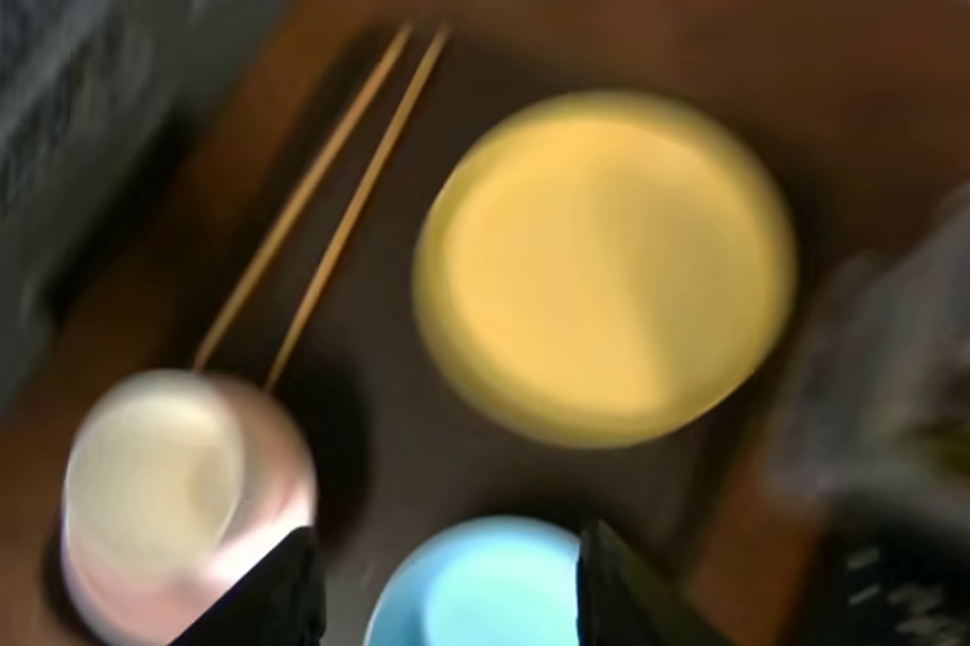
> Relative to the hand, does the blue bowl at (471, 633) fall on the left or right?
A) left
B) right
B
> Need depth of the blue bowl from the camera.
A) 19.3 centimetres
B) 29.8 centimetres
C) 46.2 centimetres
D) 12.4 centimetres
B
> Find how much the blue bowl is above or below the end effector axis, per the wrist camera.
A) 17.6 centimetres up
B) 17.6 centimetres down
B
